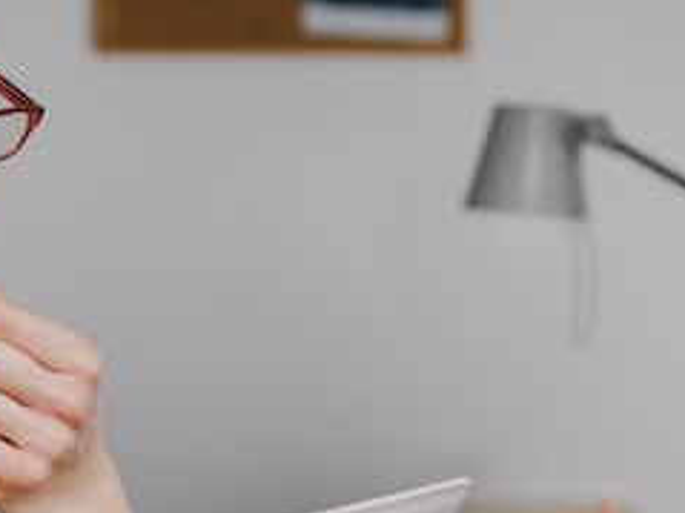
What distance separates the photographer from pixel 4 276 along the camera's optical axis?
2267 millimetres

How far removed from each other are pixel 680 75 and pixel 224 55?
1.49ft

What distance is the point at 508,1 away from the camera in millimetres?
2303

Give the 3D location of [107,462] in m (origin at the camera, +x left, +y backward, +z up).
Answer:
(0.10, -0.93, -0.09)

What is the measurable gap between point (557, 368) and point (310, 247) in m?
0.28

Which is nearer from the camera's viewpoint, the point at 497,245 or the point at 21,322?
the point at 21,322

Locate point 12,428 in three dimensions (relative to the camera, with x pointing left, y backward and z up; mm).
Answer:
(120, -824, -63)

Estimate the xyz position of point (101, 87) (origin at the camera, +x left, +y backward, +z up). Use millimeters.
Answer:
(241, -2271, 169)

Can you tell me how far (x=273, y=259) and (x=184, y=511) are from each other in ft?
0.95

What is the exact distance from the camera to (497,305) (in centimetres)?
232

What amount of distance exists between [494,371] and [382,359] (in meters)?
0.12

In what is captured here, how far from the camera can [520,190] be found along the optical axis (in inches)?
85.7

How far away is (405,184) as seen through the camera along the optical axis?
2.30 meters

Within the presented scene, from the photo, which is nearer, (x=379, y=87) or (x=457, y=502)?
(x=457, y=502)

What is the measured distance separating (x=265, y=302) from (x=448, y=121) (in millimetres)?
260

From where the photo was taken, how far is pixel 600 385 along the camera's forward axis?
231 centimetres

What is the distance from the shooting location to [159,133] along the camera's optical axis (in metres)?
2.28

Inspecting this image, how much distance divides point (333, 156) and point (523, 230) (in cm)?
20

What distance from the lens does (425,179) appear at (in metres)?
2.30

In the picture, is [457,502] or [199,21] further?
[199,21]

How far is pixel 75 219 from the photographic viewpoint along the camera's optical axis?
226 cm
